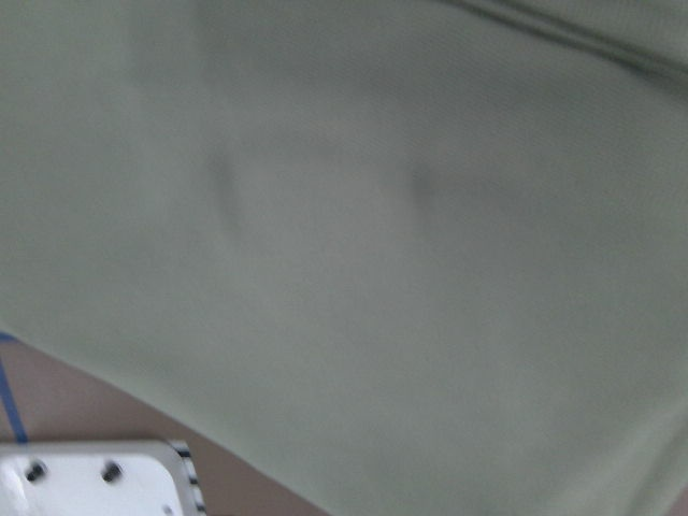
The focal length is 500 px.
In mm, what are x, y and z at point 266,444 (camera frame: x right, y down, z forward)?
(-49, 115, 304)

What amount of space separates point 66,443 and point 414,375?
25.2cm

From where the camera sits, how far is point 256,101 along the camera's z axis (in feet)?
0.808

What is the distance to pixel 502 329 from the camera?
0.830 feet

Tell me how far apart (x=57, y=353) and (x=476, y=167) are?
28.1cm

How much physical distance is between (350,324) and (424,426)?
0.234ft

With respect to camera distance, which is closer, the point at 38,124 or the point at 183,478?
the point at 38,124

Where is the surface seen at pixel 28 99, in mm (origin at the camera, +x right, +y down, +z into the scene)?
(-173, -86, 271)

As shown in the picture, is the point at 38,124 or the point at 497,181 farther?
the point at 38,124

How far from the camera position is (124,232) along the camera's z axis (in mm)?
285

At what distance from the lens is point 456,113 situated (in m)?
0.231

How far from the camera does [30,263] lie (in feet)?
0.995

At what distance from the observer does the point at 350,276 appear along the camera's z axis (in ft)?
0.865

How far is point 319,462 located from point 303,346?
0.248 feet

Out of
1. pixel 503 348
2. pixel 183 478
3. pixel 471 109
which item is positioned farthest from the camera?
pixel 183 478

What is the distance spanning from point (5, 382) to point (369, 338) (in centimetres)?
25.9

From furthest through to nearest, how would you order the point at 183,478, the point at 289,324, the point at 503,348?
the point at 183,478 → the point at 289,324 → the point at 503,348

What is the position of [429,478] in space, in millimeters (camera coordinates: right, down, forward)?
(48, 128, 286)

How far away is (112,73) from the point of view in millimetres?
260

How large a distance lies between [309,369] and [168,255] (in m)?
0.104

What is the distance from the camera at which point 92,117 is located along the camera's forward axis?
10.59 inches

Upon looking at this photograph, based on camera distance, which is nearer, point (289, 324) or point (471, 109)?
point (471, 109)

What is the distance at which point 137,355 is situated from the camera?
30.6 centimetres
